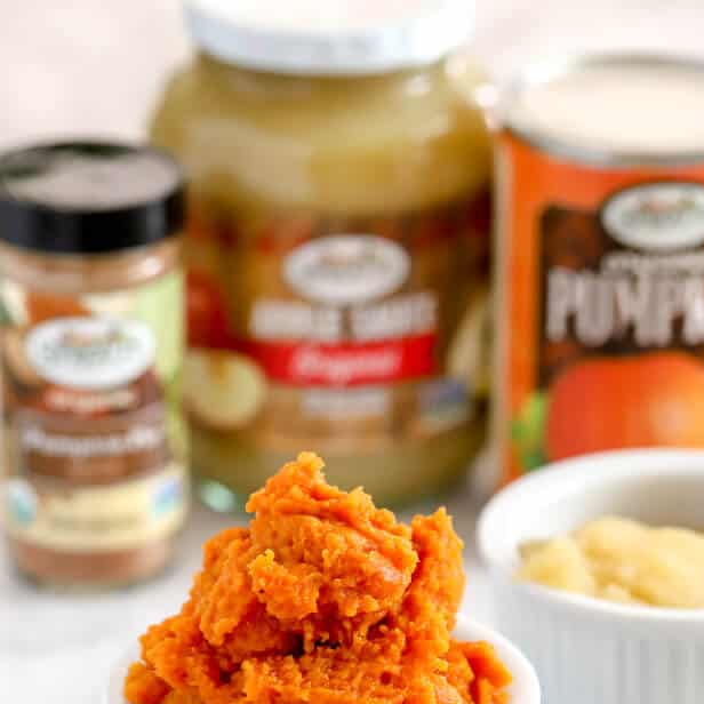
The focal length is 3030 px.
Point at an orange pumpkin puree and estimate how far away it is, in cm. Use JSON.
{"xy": [317, 642], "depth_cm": 66.1}
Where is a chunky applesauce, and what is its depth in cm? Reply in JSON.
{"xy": [334, 248], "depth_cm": 86.6}
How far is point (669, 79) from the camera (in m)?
0.894
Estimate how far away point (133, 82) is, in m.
1.120
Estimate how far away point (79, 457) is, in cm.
85.1
